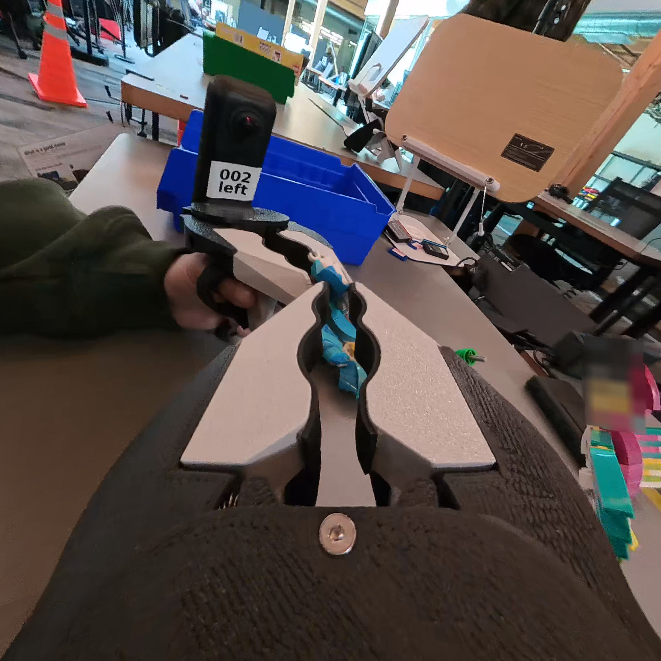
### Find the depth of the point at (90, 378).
Roughly 231mm from the viewpoint.

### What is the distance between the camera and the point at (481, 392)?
About 80mm from the camera.

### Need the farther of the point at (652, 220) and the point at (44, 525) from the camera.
the point at (652, 220)

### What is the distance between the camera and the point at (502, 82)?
512mm.

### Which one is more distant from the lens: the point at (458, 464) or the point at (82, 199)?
The point at (82, 199), I'd say.

